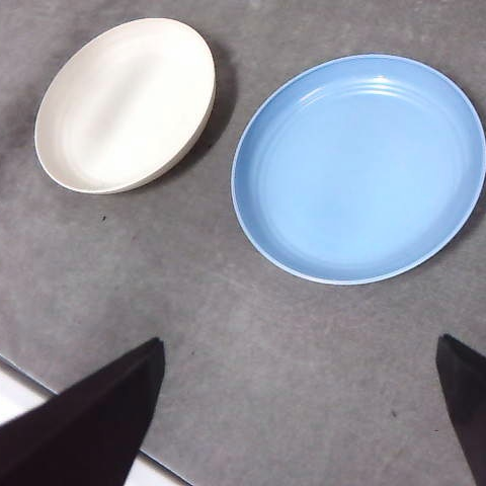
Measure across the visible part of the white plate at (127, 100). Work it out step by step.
Physical size: about 19.7 cm
Edge pixels: (46, 170), (207, 45)
Size in the image = sqrt((207 - 46)^2 + (170 - 45)^2) = 204 px
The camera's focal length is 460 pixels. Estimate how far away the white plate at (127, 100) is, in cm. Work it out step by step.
Depth = focal length * physical size / size in the image = 460 * 19.7 / 204 = 44.4 cm
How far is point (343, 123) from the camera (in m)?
0.395
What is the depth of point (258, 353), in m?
0.350
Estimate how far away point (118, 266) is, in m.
0.413
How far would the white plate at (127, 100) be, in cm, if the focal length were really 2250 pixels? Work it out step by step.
Depth = focal length * physical size / size in the image = 2250 * 19.7 / 204 = 217.3 cm
